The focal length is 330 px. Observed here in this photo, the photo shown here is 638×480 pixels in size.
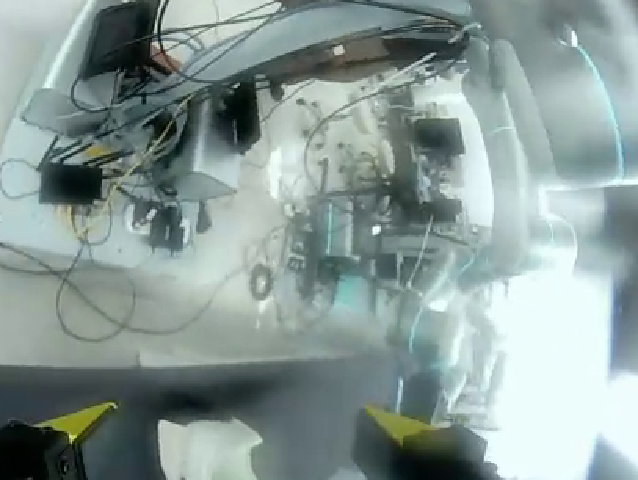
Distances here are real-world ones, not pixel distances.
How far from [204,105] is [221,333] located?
102.0 centimetres

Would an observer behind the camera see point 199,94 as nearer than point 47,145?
No

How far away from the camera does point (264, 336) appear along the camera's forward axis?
177.4cm

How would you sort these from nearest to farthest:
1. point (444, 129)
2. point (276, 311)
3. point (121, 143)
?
point (121, 143) → point (276, 311) → point (444, 129)

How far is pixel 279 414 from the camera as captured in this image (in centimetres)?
55.6

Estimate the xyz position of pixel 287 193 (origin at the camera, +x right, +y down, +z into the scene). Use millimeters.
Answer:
(-195, -299, 2118)

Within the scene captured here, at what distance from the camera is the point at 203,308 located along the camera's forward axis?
137.0 centimetres

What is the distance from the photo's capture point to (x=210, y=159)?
1.039 metres

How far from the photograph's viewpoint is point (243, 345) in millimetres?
1607

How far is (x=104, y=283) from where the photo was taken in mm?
942

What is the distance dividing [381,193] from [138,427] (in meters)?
2.444

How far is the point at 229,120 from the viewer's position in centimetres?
112.2

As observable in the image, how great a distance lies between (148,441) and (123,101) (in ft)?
2.714

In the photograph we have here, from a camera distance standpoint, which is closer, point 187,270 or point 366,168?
point 187,270

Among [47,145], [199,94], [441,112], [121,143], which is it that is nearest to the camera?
[47,145]

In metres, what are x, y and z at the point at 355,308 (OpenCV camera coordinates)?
(0.307, 0.551, 2.696)

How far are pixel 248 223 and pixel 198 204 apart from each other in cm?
48.7

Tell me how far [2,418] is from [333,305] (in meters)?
2.349

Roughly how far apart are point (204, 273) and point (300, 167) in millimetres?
1189

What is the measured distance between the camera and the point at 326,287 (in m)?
2.362

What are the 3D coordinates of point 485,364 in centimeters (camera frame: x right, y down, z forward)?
(108.4, 70.7, 178.5)

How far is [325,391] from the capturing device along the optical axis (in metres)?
0.746

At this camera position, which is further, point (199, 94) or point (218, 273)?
point (218, 273)
